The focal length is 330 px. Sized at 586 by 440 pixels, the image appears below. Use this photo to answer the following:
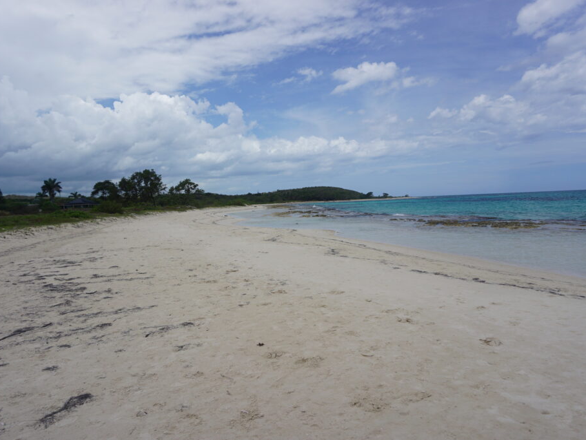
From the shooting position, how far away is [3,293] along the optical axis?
675 cm

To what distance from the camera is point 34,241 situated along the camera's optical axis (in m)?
16.8

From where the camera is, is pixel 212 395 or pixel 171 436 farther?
pixel 212 395

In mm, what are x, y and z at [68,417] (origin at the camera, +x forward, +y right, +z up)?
(2844, -1999, -1756)

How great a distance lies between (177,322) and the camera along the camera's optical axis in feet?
16.3

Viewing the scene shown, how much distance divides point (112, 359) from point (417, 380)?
3.48 m

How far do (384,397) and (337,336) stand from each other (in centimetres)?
138

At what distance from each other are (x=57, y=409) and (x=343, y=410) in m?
2.62

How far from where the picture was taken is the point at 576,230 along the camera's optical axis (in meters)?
19.9

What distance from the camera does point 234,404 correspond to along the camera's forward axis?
306 cm

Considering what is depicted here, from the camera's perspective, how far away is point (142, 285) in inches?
279

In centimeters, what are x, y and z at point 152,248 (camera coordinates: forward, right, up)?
(1286, -561, -115)

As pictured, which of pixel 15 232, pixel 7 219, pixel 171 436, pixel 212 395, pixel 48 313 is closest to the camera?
pixel 171 436

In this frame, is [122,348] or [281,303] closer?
[122,348]

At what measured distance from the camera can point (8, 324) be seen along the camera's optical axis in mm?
4955

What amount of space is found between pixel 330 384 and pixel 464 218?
112ft

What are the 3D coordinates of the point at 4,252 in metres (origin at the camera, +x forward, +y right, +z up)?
(13.41, -12.19, -1.38)

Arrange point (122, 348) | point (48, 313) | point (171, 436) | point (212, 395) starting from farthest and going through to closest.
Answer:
point (48, 313) > point (122, 348) > point (212, 395) > point (171, 436)

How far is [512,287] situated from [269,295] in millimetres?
5622

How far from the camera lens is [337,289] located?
6.85 m

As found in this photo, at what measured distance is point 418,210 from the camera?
179 ft

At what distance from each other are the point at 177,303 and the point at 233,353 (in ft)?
7.65

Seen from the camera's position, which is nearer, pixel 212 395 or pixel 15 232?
pixel 212 395
